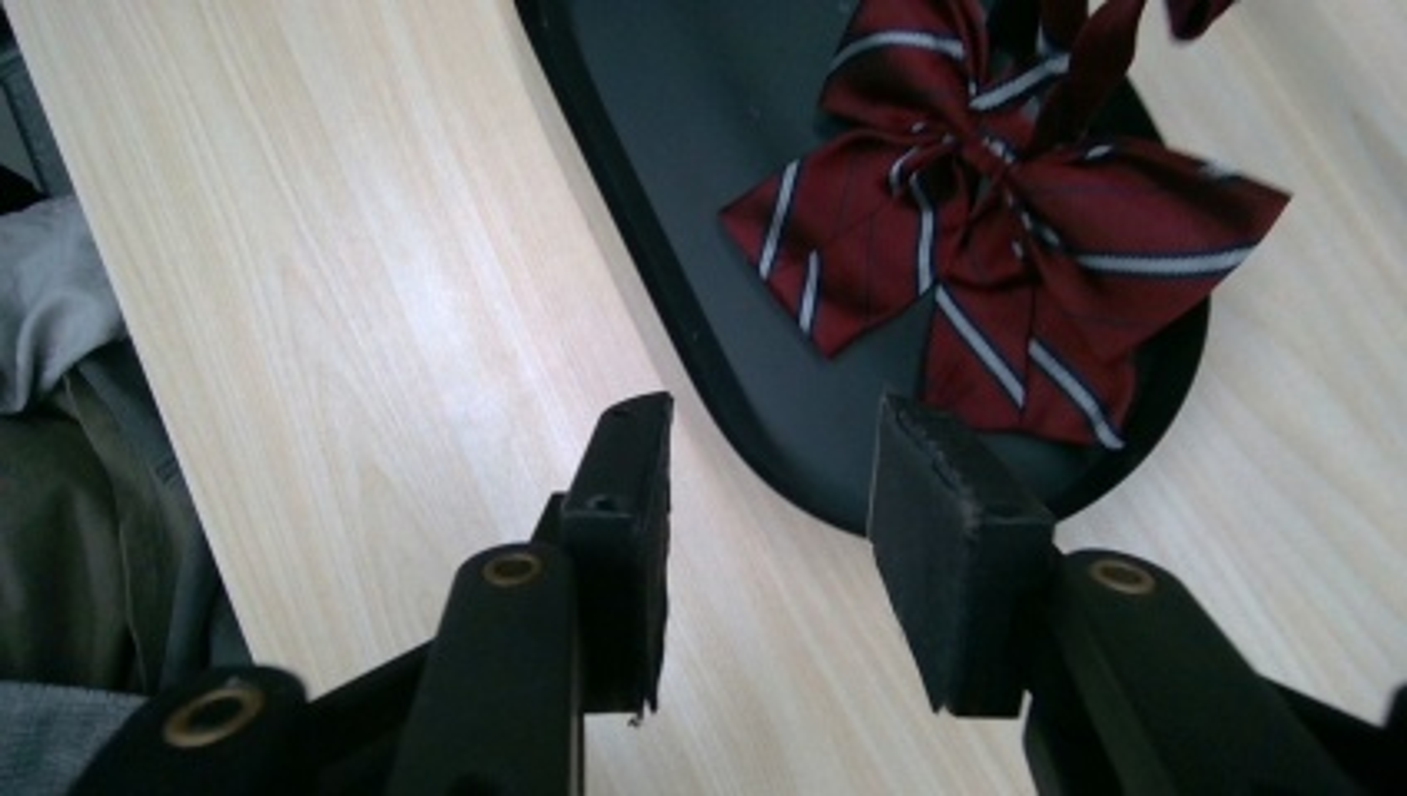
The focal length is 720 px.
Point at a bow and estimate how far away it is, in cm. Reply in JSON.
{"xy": [1063, 233], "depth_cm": 19.3}
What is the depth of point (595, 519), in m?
0.072
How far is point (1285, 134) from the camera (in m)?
0.233
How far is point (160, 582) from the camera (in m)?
0.364
